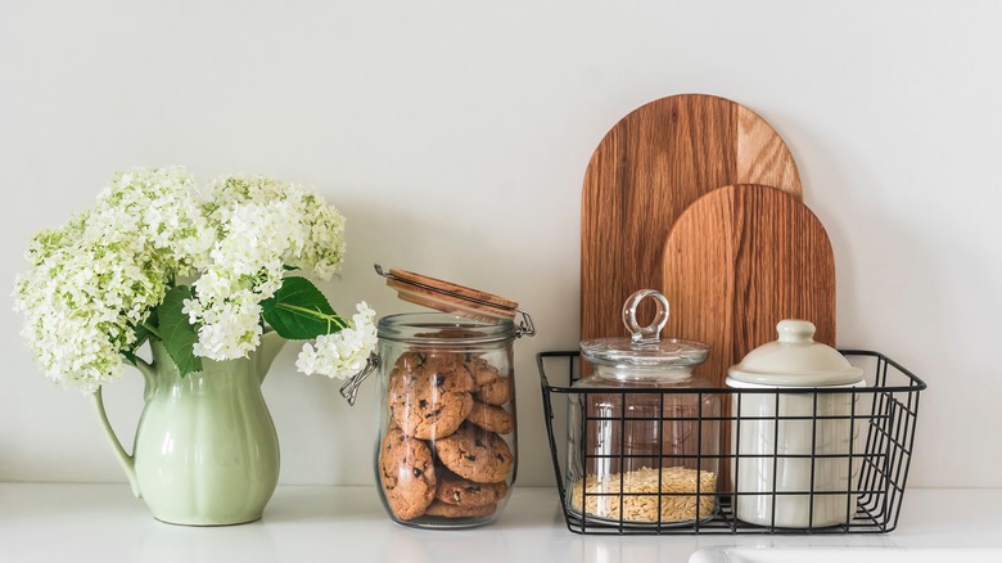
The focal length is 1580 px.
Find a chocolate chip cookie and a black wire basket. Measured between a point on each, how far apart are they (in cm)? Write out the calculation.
Chocolate chip cookie: at (406, 474), depth ≈ 122.9 cm
Black wire basket: at (722, 500), depth ≈ 132.9 cm
Gap in the image plane ≈ 26.2 cm
Depth gap = 132.9 - 122.9 = 10.0 cm
Distance = sqrt(gap in the image plane^2 + depth gap^2) = sqrt(26.2^2 + 10.0^2) = 28.0 cm
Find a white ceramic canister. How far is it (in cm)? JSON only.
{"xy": [797, 432], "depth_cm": 123.5}
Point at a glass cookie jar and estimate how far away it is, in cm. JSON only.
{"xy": [445, 406], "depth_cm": 122.2}
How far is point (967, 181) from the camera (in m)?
1.382
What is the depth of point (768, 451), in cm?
124.6
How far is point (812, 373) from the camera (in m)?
1.224
